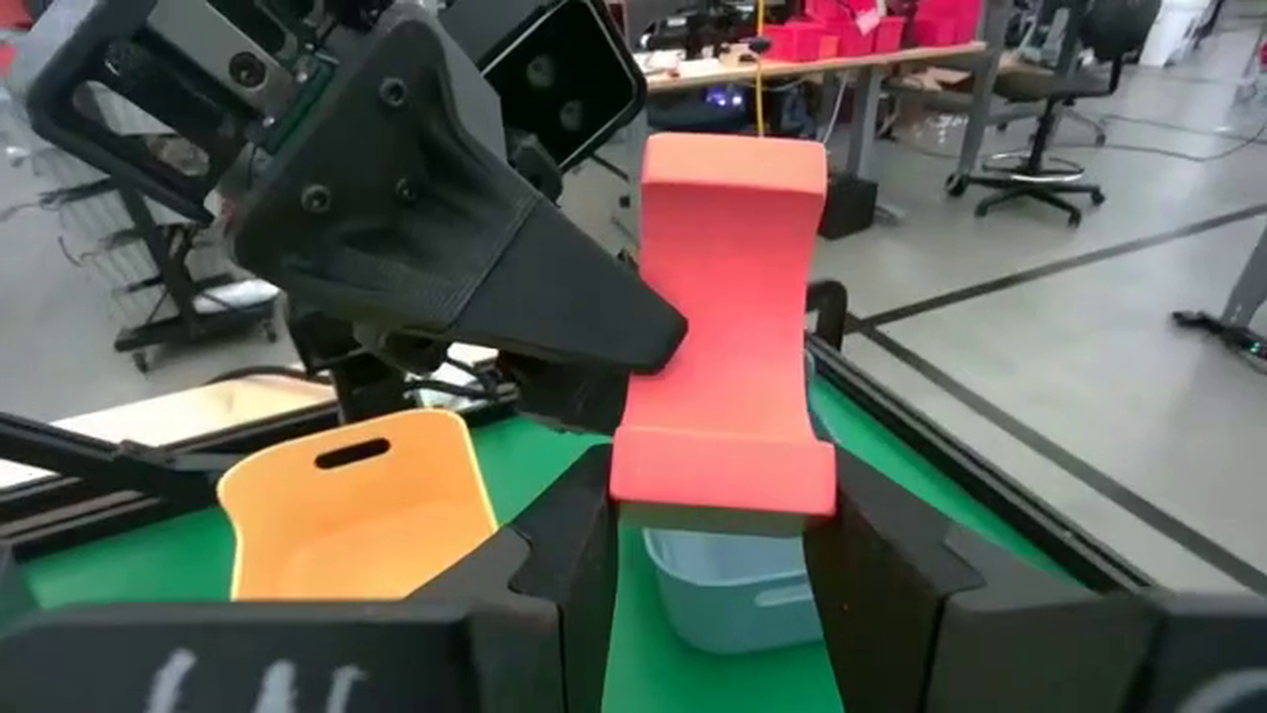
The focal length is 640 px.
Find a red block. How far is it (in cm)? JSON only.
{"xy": [723, 466], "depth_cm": 8.9}
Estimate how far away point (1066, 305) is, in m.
2.266
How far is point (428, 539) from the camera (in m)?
0.414
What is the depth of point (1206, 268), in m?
2.466
